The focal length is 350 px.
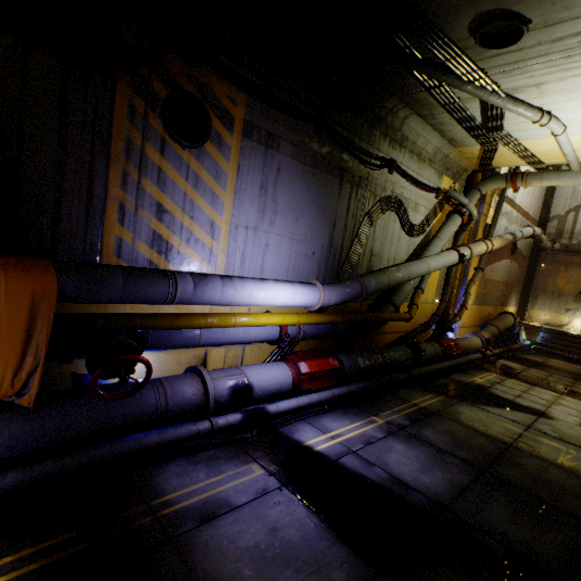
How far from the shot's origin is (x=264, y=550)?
3.38 meters

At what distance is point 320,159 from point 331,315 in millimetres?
3522

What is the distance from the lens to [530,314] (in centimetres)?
2115

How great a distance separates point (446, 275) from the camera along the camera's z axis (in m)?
13.4

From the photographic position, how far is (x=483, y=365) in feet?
41.5

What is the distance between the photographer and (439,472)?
5.13 meters

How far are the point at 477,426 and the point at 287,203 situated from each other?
6200 millimetres

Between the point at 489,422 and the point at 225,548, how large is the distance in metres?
6.39

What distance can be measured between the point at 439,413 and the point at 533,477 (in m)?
2.23

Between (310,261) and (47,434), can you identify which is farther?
(310,261)

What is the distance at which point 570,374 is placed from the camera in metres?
13.4

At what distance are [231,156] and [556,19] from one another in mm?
5597

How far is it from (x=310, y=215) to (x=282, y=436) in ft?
15.6

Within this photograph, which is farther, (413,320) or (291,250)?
(413,320)

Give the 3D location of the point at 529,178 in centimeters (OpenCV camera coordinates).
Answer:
(820, -383, 1164)

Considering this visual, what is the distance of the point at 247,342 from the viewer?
656 centimetres

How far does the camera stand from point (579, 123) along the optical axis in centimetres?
822

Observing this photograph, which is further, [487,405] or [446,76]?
[487,405]

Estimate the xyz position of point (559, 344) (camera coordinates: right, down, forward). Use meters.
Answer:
(14.15, 2.85, 17.43)

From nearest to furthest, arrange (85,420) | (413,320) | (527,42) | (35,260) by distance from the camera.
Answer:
(35,260)
(85,420)
(527,42)
(413,320)

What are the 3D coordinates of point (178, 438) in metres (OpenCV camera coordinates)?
(-1.52, 2.02, 4.75)

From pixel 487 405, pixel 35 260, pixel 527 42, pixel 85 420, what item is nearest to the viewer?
pixel 35 260

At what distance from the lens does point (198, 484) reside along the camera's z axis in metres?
4.20
